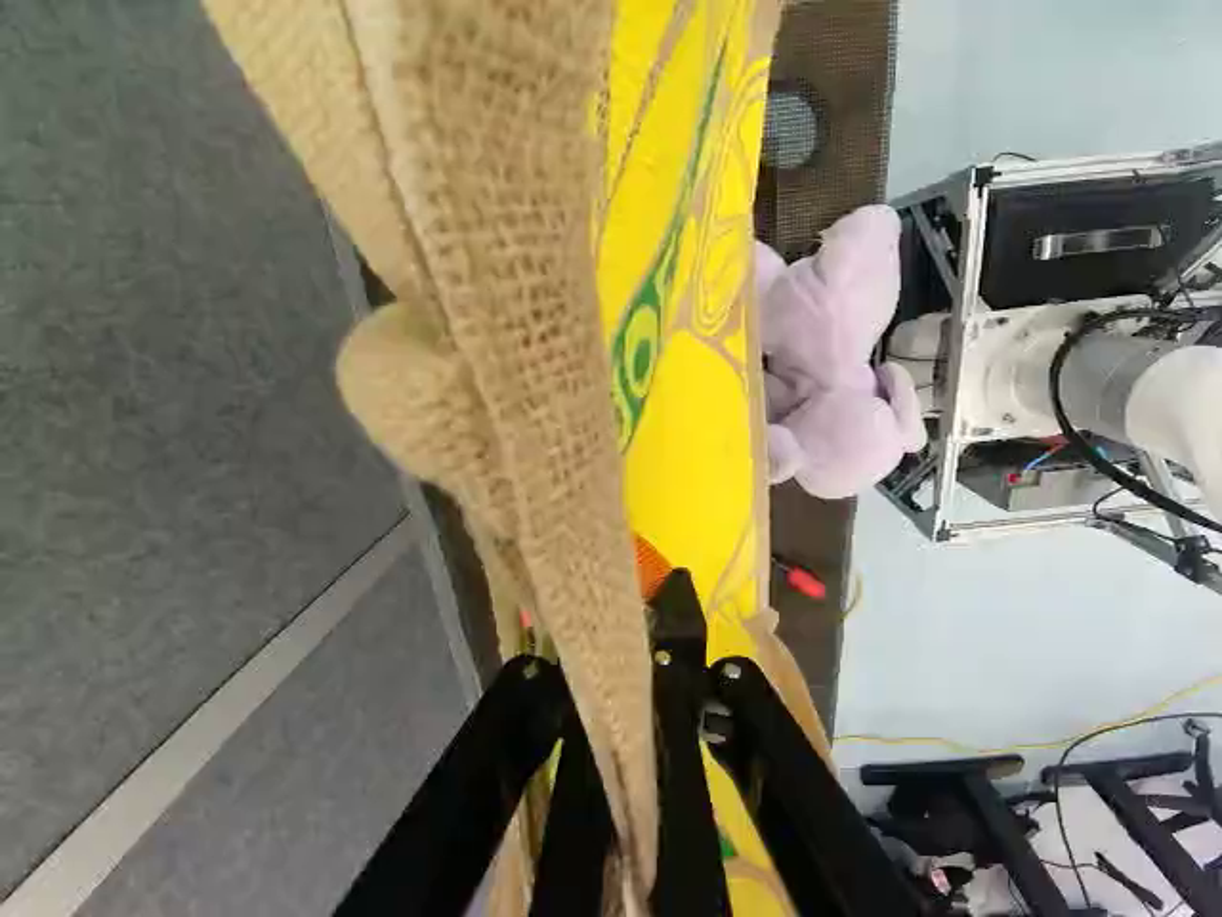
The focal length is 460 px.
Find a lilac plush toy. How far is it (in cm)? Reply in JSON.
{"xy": [842, 415], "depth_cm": 44.3}
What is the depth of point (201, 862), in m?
0.338
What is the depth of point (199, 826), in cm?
33.9
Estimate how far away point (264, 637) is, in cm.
41.2
